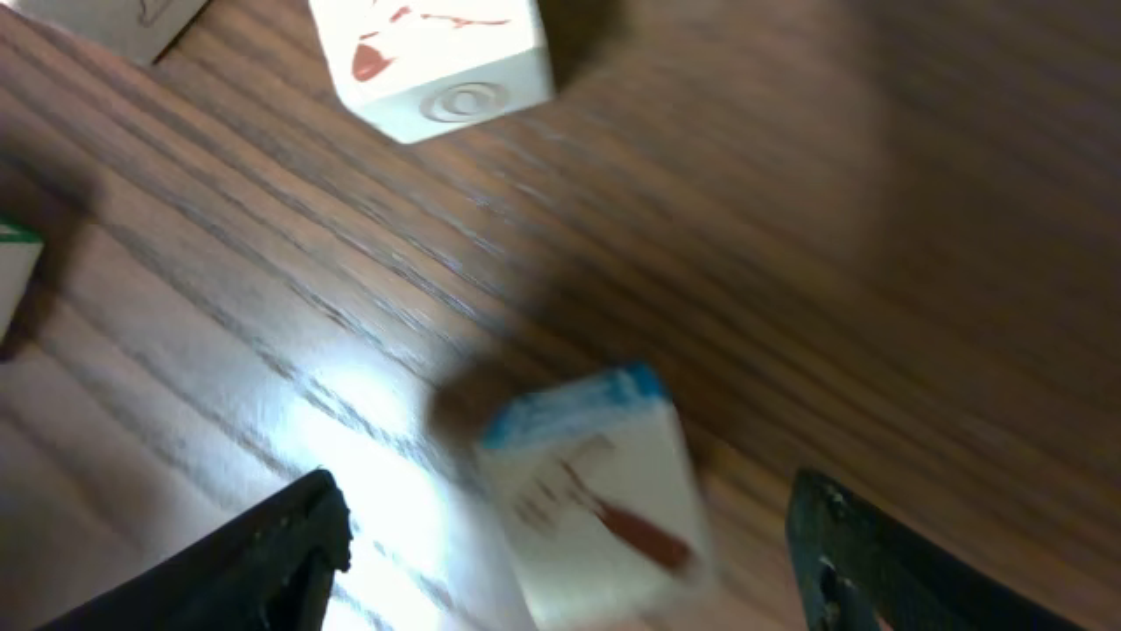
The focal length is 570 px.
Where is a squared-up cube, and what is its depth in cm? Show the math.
Position in the image: (438, 62)
Edge pixels: (330, 71), (549, 71)
Size in pixels = 549 - 330 = 219 px
Physical size ≈ 3.3 cm
Depth = focal length · physical size / size in pixels = 570 · 3.3 / 219 = 8.6 cm
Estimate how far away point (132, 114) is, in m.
0.115
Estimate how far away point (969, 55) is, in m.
0.104
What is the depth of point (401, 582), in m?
0.121
